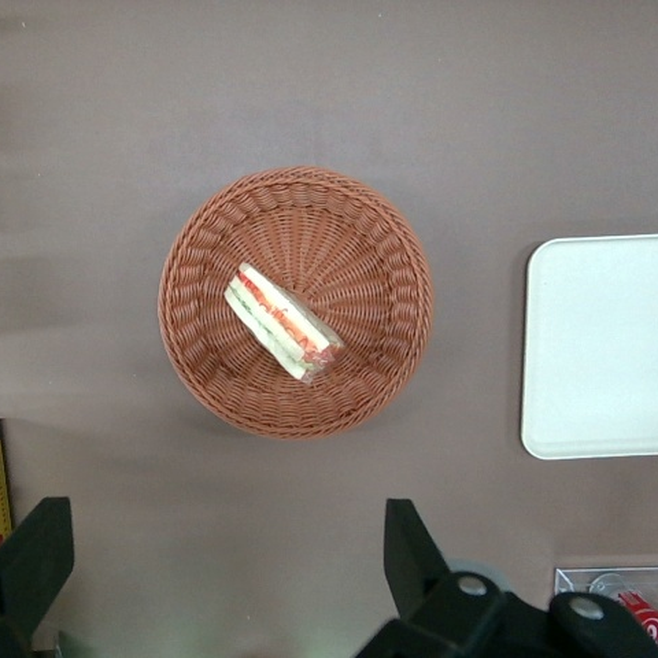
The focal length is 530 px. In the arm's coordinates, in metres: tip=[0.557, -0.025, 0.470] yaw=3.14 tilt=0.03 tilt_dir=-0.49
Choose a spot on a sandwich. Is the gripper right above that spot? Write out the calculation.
Sandwich: pixel (284, 322)
Spot straight below the gripper: (268, 333)
Offset right in the image ≈ 0.016 m
Offset up in the image ≈ 0.011 m
Image right, in the arm's axes = (cos(yaw), sin(yaw)) = (cos(3.14), sin(3.14)) = (-1.000, 0.002)
Image up, in the arm's axes = (-sin(yaw), cos(yaw)) = (-0.002, -1.000)
Move = offset right * image right + offset up * image up = 0.016 * (-1.000, 0.002) + 0.011 * (-0.002, -1.000) = (-0.016, -0.011) m
New position = tip + move = (0.557, -0.025) + (-0.016, -0.011) = (0.541, -0.036) m
Length of the move = sqrt((-0.016)^2 + (-0.011)^2) = 0.019 m
Lined up (within 0.02 m)? 0.019 < 0.02, so yes
